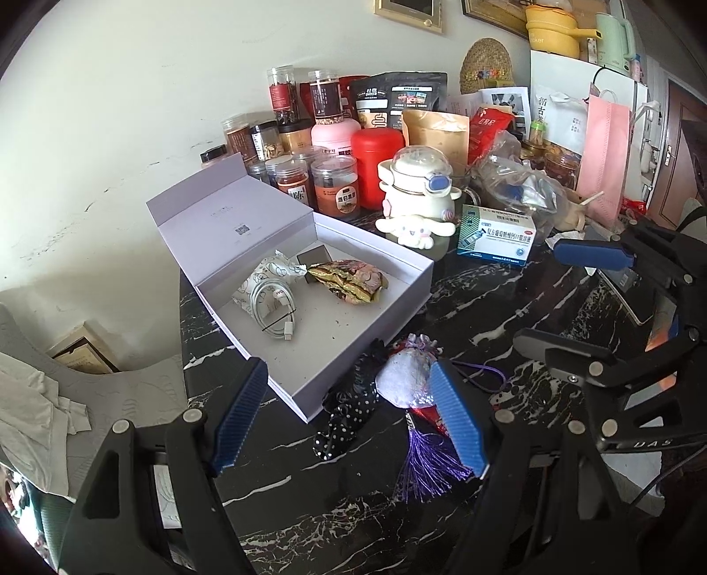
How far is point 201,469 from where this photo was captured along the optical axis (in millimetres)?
49

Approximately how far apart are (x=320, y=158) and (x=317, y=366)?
393mm

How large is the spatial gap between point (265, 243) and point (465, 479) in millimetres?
397

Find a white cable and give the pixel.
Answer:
(274,305)

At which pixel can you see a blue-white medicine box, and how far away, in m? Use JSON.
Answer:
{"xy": [494, 237], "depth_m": 0.367}

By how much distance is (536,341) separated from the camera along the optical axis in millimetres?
105

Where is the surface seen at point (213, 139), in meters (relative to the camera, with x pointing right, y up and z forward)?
(-0.310, 0.330, 0.498)

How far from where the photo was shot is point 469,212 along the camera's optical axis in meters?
0.370

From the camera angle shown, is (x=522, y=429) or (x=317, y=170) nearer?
(x=522, y=429)

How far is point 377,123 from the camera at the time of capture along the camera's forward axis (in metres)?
0.513

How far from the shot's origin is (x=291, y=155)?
0.515 metres

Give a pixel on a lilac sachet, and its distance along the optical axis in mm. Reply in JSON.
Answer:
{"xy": [401, 381], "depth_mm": 231}

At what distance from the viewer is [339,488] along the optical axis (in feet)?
0.650

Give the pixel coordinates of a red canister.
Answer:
(375,164)

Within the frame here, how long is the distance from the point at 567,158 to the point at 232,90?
0.824 m

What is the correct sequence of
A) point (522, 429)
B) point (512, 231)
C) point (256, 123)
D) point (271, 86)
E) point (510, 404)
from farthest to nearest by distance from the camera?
1. point (256, 123)
2. point (271, 86)
3. point (512, 231)
4. point (510, 404)
5. point (522, 429)

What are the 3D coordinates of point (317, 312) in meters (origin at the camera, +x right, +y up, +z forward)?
(-0.041, -0.036, 0.352)

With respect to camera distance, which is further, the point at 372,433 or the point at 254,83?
the point at 254,83

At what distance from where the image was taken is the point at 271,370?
0.968 feet

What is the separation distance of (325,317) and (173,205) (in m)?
0.388

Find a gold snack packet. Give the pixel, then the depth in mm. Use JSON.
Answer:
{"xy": [349, 283], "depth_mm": 328}

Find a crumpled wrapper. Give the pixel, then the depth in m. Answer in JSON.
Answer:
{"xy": [269, 274], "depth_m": 0.348}

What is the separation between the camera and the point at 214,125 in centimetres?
47.9
